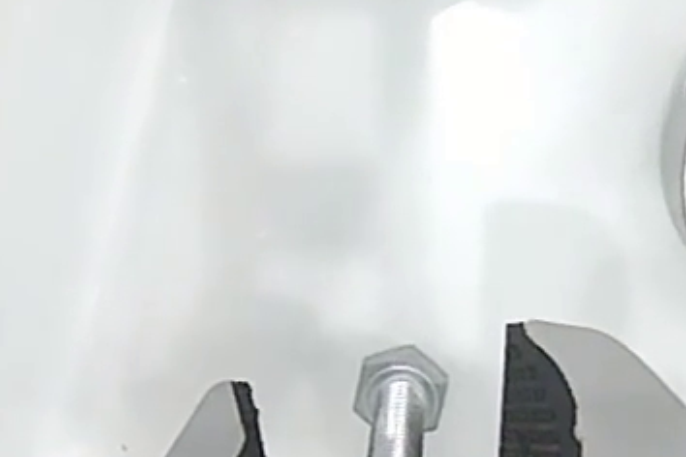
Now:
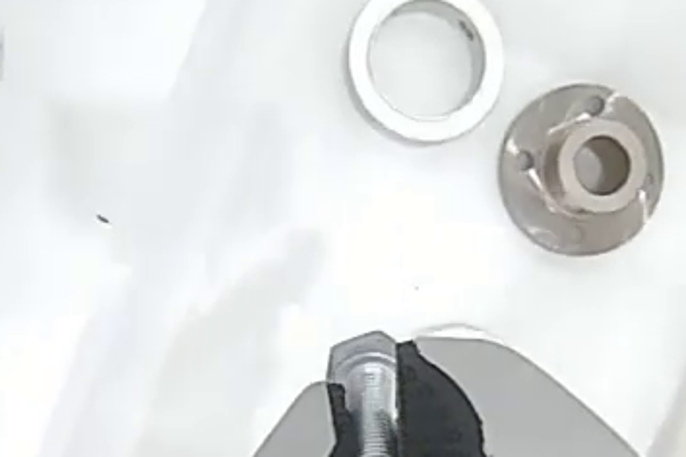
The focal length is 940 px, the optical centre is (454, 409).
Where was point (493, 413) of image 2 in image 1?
moved
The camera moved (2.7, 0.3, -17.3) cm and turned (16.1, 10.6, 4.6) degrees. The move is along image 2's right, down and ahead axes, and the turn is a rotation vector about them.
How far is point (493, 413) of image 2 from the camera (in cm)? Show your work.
Same point in image 1: it moved, so can't triangulate
Depth ≈ 10.9 cm
